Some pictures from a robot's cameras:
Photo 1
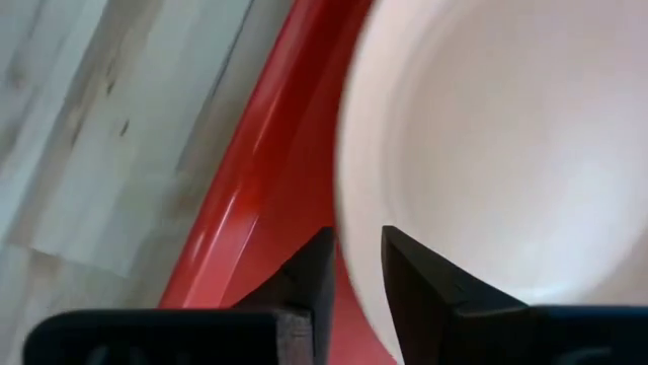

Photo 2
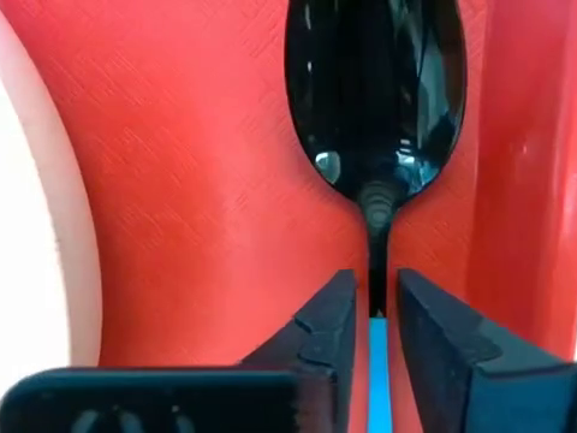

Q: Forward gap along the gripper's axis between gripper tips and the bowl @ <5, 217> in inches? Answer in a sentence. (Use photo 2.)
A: Along where the gripper points, the separation between its tips and the bowl @ <5, 217> is 0.8in.
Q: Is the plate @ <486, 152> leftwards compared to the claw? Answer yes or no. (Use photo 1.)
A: No
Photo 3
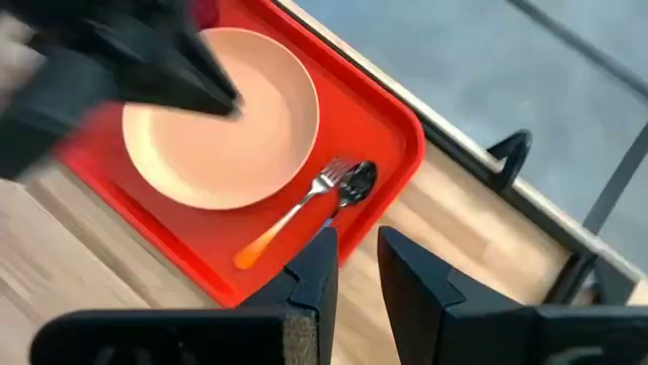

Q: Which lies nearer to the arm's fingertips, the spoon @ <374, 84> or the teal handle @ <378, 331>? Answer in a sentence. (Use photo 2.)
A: Weighing the spoon @ <374, 84> against the teal handle @ <378, 331>, the one closer to the hand is the teal handle.
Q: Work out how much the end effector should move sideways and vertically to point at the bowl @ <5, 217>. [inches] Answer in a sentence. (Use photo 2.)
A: Pointing the fingers straight at the bowl @ <5, 217> calls for a shift of 4.7in left and 0.5in up.
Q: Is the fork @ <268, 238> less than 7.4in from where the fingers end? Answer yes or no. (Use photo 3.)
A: No
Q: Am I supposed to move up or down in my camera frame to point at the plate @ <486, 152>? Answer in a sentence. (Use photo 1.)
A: Seen from the hand camera, aiming at the plate @ <486, 152> calls for a shift up.
